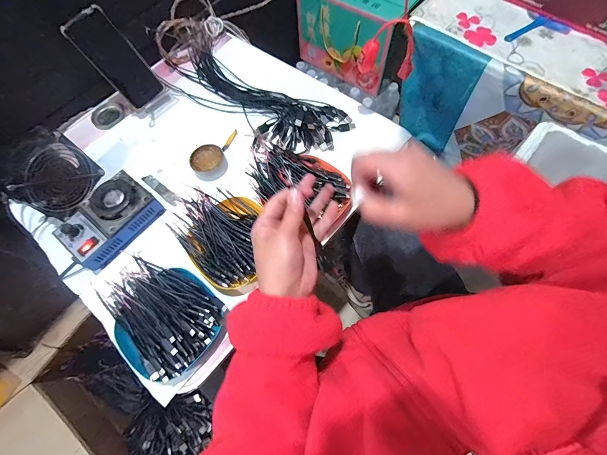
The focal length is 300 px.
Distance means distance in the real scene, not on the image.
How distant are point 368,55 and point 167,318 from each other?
509mm

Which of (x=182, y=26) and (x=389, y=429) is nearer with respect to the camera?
(x=389, y=429)

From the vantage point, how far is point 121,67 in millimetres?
585

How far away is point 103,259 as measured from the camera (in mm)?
482

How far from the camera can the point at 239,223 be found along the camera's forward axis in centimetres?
48.3

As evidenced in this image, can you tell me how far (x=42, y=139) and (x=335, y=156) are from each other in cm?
50.0

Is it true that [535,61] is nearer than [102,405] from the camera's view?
Yes

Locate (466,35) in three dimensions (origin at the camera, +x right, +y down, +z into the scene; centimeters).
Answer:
(34.8, -41.1, 64.1)

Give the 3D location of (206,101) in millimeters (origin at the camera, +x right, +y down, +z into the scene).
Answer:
(-205, -268, 635)

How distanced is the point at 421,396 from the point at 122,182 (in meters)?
0.519

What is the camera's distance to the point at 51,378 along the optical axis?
687mm

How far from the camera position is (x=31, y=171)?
46.6cm

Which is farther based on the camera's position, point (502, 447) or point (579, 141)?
point (579, 141)

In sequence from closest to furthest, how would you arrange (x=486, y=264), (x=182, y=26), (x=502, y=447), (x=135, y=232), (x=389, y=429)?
(x=502, y=447) → (x=389, y=429) → (x=486, y=264) → (x=135, y=232) → (x=182, y=26)

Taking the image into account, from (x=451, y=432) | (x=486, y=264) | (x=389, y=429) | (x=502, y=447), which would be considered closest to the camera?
(x=502, y=447)

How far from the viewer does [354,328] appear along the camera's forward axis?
1.342 feet

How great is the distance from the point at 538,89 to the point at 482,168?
46.1cm

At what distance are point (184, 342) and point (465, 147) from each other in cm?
84.9

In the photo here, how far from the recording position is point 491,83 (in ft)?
2.080

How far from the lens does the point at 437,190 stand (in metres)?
0.269

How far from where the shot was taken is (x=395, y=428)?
240 mm

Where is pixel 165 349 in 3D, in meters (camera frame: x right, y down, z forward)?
(-0.186, 0.164, 0.402)

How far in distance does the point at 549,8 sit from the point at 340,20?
0.486 meters
